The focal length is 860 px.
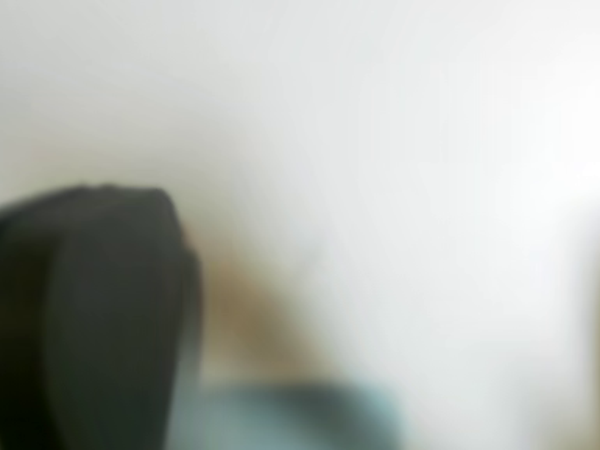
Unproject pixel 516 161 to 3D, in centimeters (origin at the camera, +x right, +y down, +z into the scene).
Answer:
(3.8, -1.1, 14.8)

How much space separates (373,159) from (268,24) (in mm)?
30

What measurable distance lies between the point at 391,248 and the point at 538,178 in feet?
0.094

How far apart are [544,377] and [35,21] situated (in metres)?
0.110

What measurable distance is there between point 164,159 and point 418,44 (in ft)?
0.162

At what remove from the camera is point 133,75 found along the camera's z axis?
0.162 m

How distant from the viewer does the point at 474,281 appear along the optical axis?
148mm

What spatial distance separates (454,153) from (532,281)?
0.086 feet

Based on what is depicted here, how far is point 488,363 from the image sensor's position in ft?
0.483

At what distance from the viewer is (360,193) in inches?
6.00

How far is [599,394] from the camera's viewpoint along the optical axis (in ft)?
0.471

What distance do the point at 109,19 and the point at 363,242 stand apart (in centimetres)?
6.0

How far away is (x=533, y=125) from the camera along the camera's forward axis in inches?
5.82

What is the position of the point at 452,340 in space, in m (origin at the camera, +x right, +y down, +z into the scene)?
(0.027, 0.020, 0.148)

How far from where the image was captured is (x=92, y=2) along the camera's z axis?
0.536 feet

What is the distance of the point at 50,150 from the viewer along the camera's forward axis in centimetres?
16.4

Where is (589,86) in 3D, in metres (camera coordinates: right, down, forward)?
(0.051, -0.024, 0.146)

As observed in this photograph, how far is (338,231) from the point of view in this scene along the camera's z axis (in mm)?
153
